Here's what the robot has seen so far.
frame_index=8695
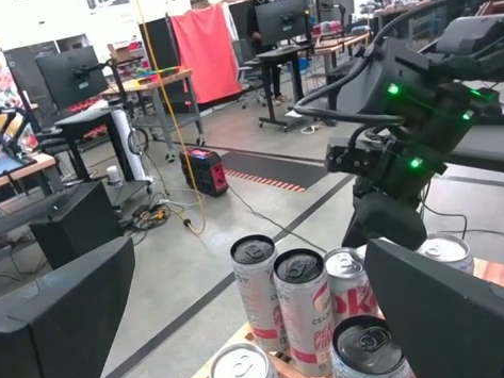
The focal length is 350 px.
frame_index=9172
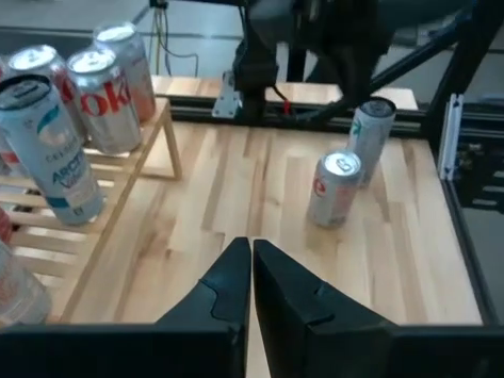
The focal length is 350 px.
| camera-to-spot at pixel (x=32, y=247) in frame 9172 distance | 35 cm |
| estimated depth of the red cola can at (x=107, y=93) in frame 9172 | 38 cm |
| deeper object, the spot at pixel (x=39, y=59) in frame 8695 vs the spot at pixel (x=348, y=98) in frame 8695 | the spot at pixel (x=39, y=59) in frame 8695 |
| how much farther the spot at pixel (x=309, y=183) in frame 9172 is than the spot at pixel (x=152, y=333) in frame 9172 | 61 cm |
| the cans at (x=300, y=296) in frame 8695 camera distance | 36 cm |
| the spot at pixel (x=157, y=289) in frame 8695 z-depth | 219 cm |
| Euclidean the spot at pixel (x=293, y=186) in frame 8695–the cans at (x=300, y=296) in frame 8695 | 278 cm |
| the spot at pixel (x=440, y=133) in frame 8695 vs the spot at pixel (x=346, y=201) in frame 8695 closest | the spot at pixel (x=440, y=133) in frame 8695 |
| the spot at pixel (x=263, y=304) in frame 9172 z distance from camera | 9 cm |
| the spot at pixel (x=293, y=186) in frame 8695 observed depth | 312 cm |
